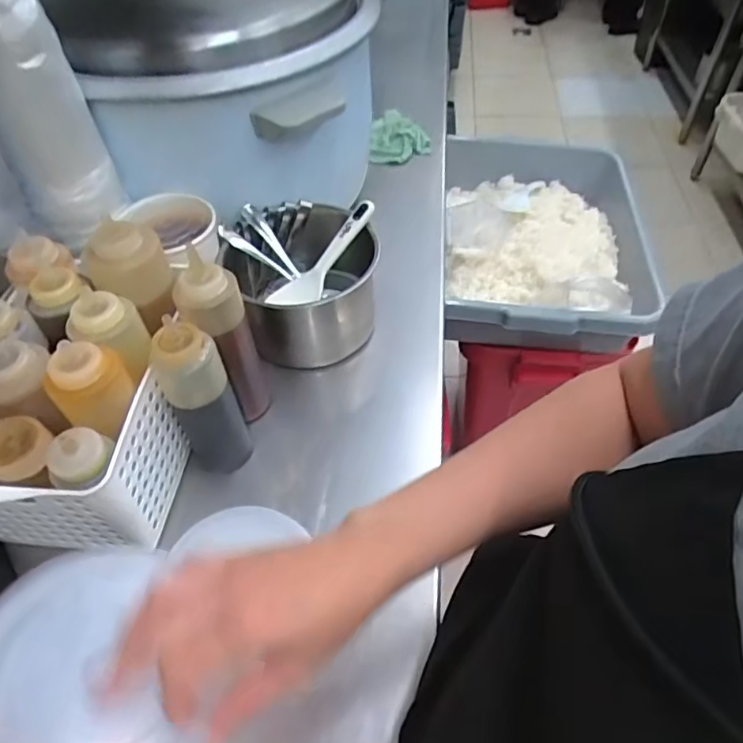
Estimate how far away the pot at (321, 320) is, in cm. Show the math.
Endpoints: (300, 201), (300, 370)
Physical size: about 20.0 cm
Size in the image = 370 - 201 = 169 px
Focal length: about 570 px
Depth = focal length * physical size / size in the image = 570 * 20.0 / 169 = 67.5 cm
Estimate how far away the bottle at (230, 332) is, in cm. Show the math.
Endpoints: (185, 267), (270, 404)
Physical size: about 15.7 cm
Size in the image = sqrt((270 - 185)^2 + (404 - 267)^2) = 161 px
Depth = focal length * physical size / size in the image = 570 * 15.7 / 161 = 55.6 cm
